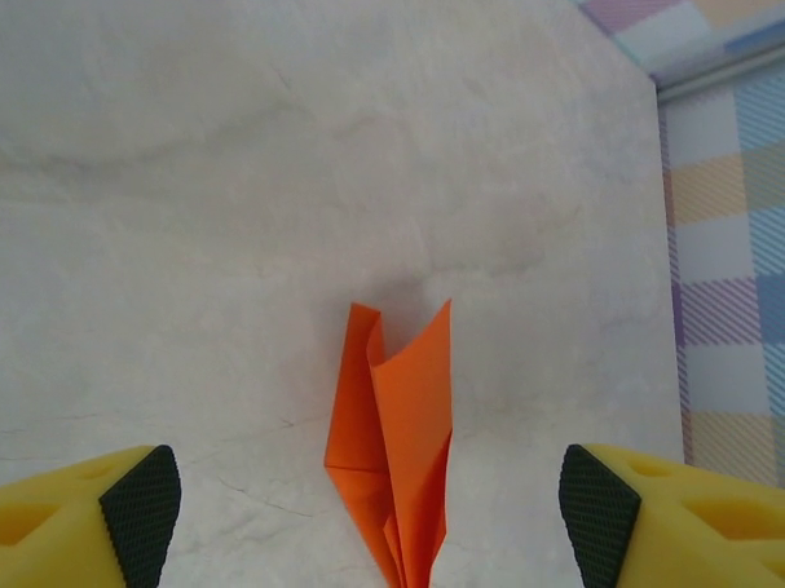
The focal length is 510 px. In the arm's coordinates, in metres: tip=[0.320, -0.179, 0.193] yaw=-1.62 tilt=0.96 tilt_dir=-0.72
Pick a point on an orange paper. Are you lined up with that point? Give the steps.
Orange paper: pixel (375, 451)
Where the gripper would land, going straight down: (106, 434)
Offset right in the picture ≈ 0.150 m
Offset up in the picture ≈ -0.016 m
Picture right, in the arm's axes = (cos(yaw), sin(yaw)) = (cos(-1.62), sin(-1.62)) = (-0.049, -0.999)
Picture up, in the arm's axes = (-sin(yaw), cos(yaw)) = (0.999, -0.049)
Move = offset right × picture right + offset up × picture up = 0.150 × (-0.049, -0.999) + (-0.016) × (0.999, -0.049) = (-0.023, -0.149) m
New position = tip + move = (0.320, -0.179) + (-0.023, -0.149) = (0.297, -0.328) m
Distance to move = √((-0.023)² + (-0.149)²) = 0.151 m
Lined up (within 0.02 m)? 0.151 ≥ 0.02, so no
